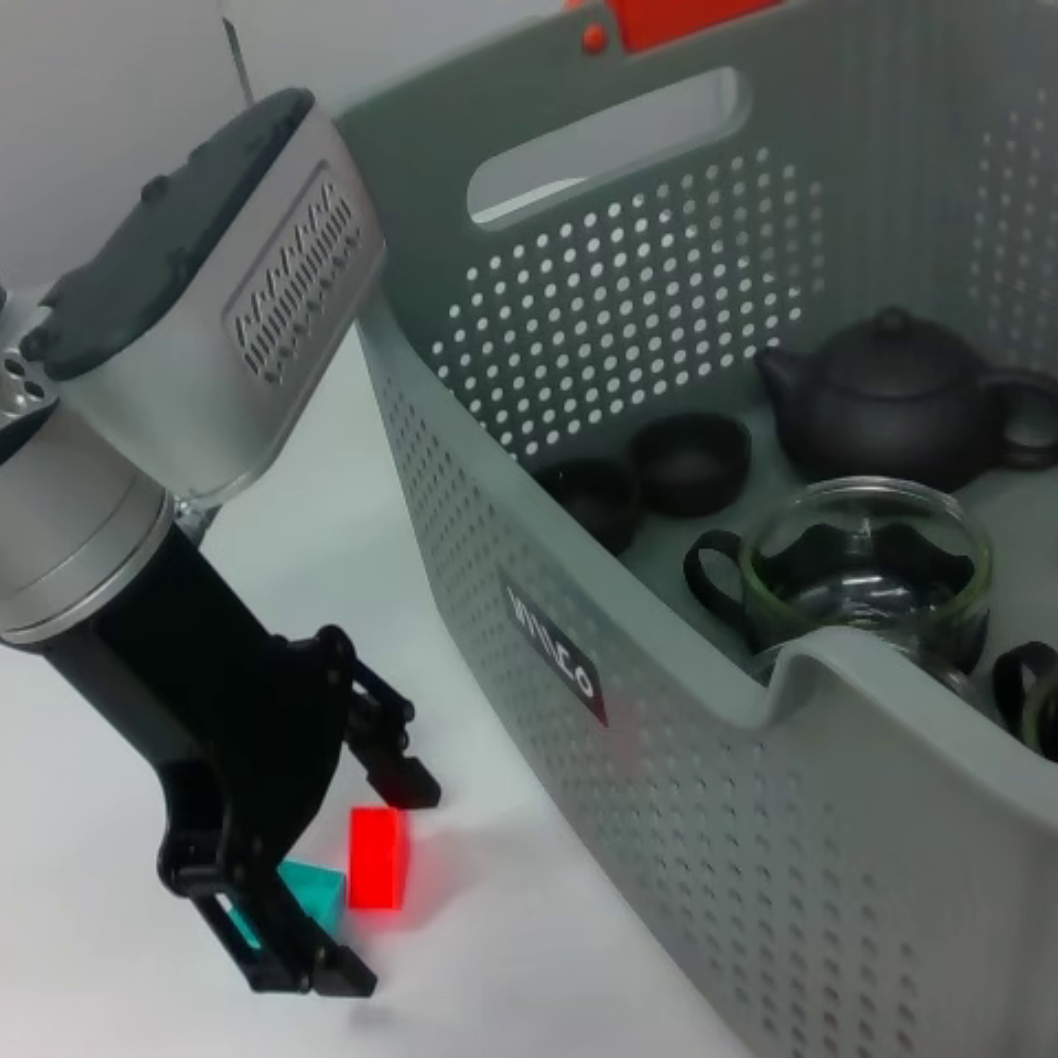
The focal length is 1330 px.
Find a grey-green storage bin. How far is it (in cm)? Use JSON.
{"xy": [664, 772], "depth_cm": 30.9}
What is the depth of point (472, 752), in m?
0.456
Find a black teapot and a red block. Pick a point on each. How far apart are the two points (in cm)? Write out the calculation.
Black teapot: pixel (907, 375), depth ≈ 48.7 cm
Red block: pixel (371, 856), depth ≈ 41.2 cm
Gap in the image plane ≈ 24.9 cm
Depth gap = 48.7 - 41.2 = 7.5 cm
Total distance = √(gap in the image plane² + depth gap²) = √(24.9² + 7.5²) = 26.0 cm
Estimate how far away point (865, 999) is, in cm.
26.8
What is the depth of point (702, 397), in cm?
54.9
